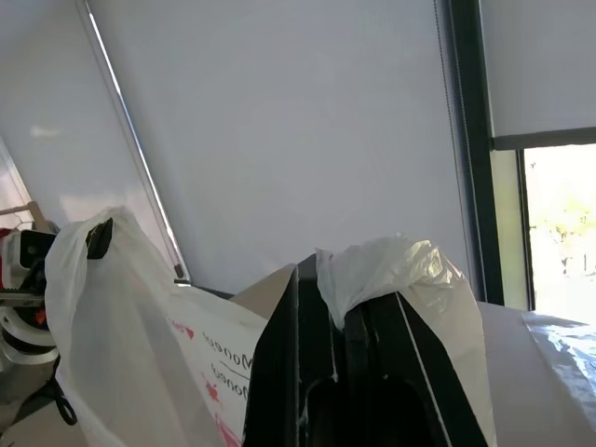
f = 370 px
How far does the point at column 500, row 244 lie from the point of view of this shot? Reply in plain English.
81.7cm.
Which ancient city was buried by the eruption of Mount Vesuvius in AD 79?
Pompeii was buried by the eruption of Mount Vesuvius in AD 79.
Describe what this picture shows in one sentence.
A black gripper holds a piece of thin white plastic in front of large pale window blinds, with a white plastic bag with red and black print on the left.
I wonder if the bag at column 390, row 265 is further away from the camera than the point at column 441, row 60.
no
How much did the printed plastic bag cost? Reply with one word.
Unknown
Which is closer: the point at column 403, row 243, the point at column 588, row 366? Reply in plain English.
The closer one is the point at column 403, row 243.
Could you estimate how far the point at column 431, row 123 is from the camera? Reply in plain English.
It's roughly 80.5cm from the lens.
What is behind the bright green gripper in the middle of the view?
The gripper is black, not bright green, and pale window blinds are behind it.
